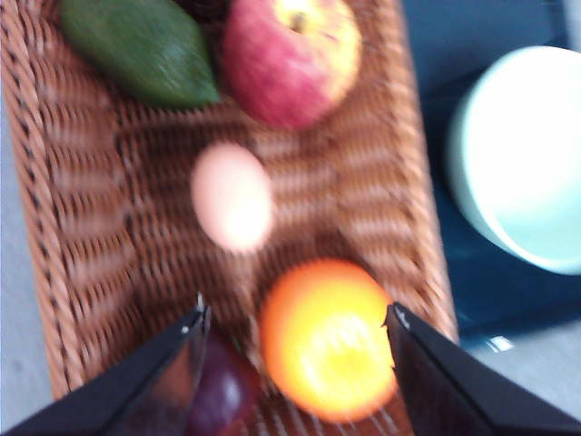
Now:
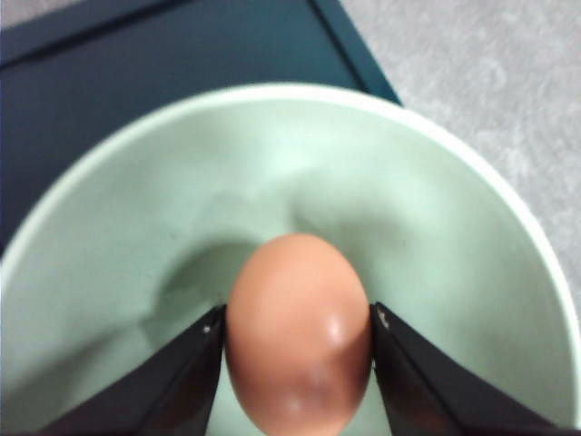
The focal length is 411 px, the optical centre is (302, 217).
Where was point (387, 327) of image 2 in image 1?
on the gripper
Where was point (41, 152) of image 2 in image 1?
[439, 43]
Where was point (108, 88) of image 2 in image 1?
[473, 26]
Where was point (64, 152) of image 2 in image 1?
[447, 48]
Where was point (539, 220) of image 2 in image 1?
out of view
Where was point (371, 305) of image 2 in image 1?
on the gripper
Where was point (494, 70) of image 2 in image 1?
out of view
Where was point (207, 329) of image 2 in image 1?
on the gripper
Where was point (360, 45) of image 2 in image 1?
out of view
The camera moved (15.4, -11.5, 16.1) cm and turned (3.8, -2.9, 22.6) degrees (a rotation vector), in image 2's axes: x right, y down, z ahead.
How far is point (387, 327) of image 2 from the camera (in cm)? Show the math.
Match in image 1: it moves with the camera, so can't triangulate
Depth by eye ≈ 10.8 cm
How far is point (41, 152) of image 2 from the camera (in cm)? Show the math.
Match in image 1: (439, 43)
Lens distortion: small
Corrected for the turn = (439, 43) rotated by (-3.8, 2.9, -22.6) degrees = (386, 29)
Parallax in x = 386 - 41 = 345 px
Pixels from centre = 386 - 302 = 84 px
Depth = (focal length · move right - pixels from centre · move ahead) / parallax = (411 · 15.4 - 84 · 16.1) / 345 = (6329.4 - 1352.4) / 345 = 4977 / 345 = 14.4 cm
